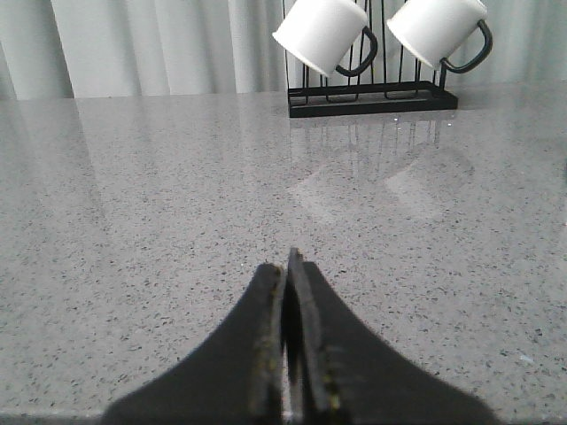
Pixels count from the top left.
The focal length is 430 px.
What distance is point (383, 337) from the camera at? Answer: 21.0 cm
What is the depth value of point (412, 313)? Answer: 22.5 cm
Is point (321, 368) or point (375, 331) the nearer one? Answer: point (321, 368)
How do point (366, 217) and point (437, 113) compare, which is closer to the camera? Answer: point (366, 217)
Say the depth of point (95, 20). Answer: 72.4 cm
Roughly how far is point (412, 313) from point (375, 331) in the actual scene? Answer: 2.5 cm
